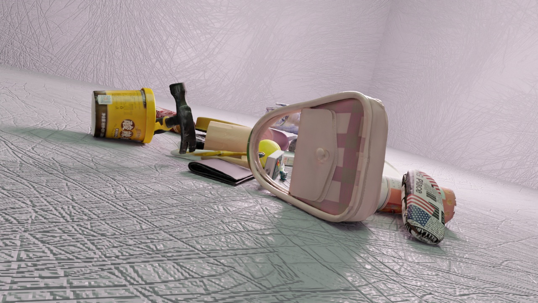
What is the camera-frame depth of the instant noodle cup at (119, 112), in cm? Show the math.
Edges: (91, 116), (155, 116)
True size parallel to the image plane ≈ 13.5 cm
Size in pixels = 155 - 91 = 64 px
Focal length ≈ 390 px
Depth = focal length · true size / size in pixels = 390 · 13.5 / 64 = 82.3 cm
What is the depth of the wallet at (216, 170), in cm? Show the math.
Edges: (190, 162), (249, 179)
True size parallel to the image plane ≈ 11.5 cm
Size in pixels = √((249 - 190)² + (179 - 162)²) = 61 px
Depth = focal length · true size / size in pixels = 390 · 11.5 / 61 = 73.5 cm
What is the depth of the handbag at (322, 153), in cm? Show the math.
Edges: (247, 151), (386, 151)
True size parallel to the image plane ≈ 22.5 cm
Size in pixels = 386 - 247 = 139 px
Depth = focal length · true size / size in pixels = 390 · 22.5 / 139 = 63.1 cm
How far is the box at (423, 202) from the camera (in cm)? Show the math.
Edges: (421, 171), (425, 242)
True size parallel to the image plane ≈ 11.6 cm
Size in pixels = √((425 - 421)² + (242 - 171)²) = 71 px
Depth = focal length · true size / size in pixels = 390 · 11.6 / 71 = 63.7 cm
